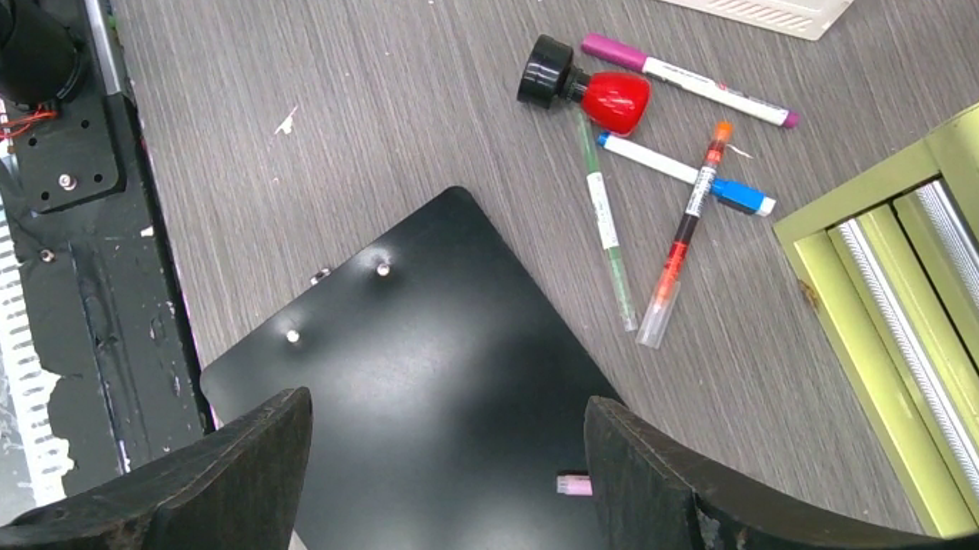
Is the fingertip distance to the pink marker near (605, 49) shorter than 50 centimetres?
Yes

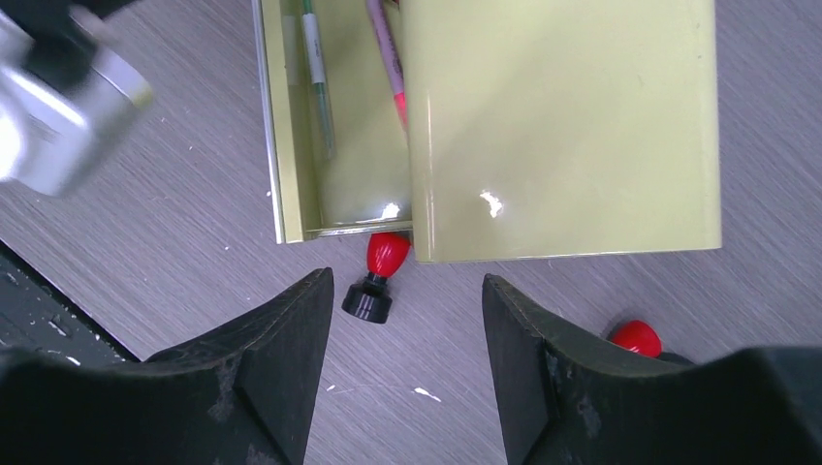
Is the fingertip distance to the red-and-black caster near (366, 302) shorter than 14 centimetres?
No

